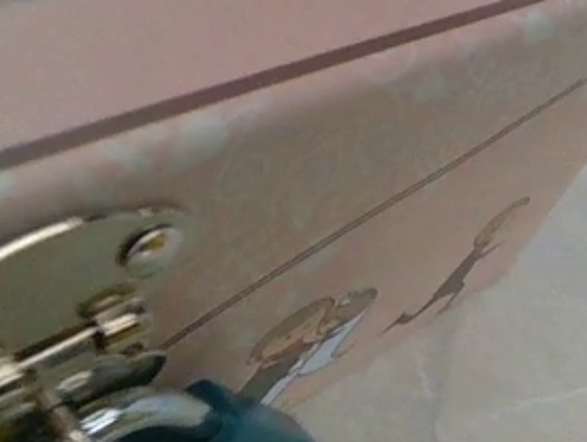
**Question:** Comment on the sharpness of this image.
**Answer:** Soft and somewhat blurry

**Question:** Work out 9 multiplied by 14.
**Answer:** 9 multiplied by 14 is 126.

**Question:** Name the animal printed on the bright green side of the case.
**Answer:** The side of the case is pinkish rather than bright green, and the printed pictures look like cartoon people.

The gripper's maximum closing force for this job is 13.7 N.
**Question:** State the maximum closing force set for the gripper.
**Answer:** 13.7 N

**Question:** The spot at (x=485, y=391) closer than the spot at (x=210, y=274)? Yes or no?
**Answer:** No

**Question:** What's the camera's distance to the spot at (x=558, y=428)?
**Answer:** Roughly 15.6 centimetres

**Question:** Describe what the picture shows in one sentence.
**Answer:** A close-up, tilted view shows a pinkish case with a shiny metal clasp, a dark seam line and cartoon-like figures printed on its side, resting on a pale surface.

